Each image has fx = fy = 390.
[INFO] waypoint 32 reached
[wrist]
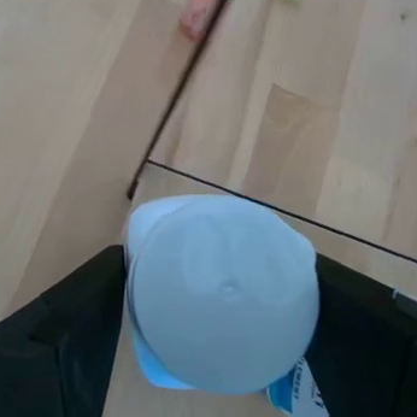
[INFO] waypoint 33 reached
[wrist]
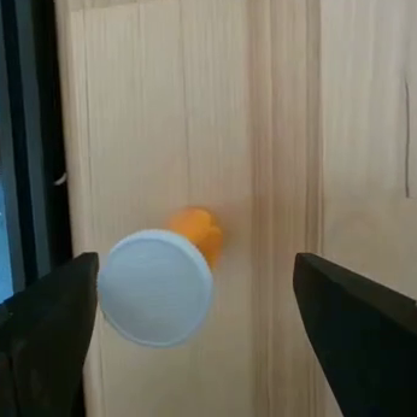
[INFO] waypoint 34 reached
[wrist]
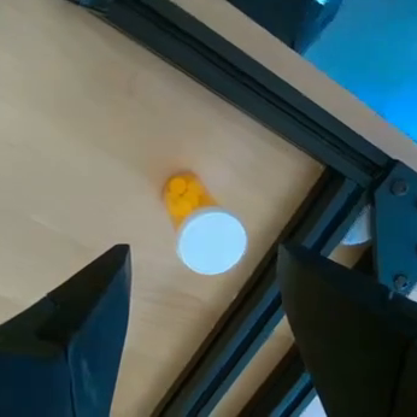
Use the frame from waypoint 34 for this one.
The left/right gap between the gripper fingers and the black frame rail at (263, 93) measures 3.4 centimeters right.
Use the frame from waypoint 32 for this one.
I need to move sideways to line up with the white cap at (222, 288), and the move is 0.2 centimeters right.
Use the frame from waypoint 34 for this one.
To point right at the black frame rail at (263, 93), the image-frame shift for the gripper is up.
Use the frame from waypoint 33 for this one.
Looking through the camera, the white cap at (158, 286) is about 9.1 centimeters away.
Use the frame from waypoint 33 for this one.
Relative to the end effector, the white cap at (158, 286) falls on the left.
